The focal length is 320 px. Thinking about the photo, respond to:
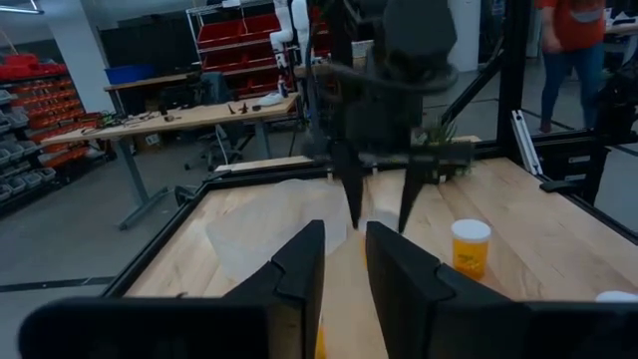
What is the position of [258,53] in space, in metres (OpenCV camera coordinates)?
(-0.727, -1.494, 3.711)

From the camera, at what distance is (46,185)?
11.408 ft

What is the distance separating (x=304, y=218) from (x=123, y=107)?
3969 mm

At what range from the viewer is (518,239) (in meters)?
0.48

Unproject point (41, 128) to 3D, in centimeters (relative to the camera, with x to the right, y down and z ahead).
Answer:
(-310.2, -60.6, 353.0)

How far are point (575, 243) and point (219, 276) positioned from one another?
0.52 metres

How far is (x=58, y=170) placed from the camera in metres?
3.60

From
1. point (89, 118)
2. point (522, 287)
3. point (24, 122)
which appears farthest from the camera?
point (24, 122)

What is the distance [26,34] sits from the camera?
151.35 inches

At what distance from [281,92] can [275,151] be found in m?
0.85

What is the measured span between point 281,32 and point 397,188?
6.726ft

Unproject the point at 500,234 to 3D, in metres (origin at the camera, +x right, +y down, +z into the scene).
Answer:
(0.277, 0.080, 0.496)

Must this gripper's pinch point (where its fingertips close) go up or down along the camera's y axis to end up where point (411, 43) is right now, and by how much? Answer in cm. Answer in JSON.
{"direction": "up", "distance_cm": 13.5}

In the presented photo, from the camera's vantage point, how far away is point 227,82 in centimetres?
377.3

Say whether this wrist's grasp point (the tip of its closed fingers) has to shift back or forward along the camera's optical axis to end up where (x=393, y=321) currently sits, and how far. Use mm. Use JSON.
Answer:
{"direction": "back", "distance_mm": 29}

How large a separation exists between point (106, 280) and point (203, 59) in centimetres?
268.9

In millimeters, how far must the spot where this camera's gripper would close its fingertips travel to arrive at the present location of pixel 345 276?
369

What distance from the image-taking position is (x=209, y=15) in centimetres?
363.6

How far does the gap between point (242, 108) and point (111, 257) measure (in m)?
1.35

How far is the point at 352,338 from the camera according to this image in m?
0.36

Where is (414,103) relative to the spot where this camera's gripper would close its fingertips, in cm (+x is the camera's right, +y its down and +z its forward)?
(7.1, -8.9, 17.4)

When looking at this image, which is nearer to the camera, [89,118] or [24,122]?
[89,118]

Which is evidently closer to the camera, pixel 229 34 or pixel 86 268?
pixel 86 268

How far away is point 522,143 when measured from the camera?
696 mm

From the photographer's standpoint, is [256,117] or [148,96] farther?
[148,96]

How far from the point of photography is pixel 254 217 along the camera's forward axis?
550mm

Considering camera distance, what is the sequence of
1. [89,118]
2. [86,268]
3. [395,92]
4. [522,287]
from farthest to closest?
[89,118]
[86,268]
[522,287]
[395,92]
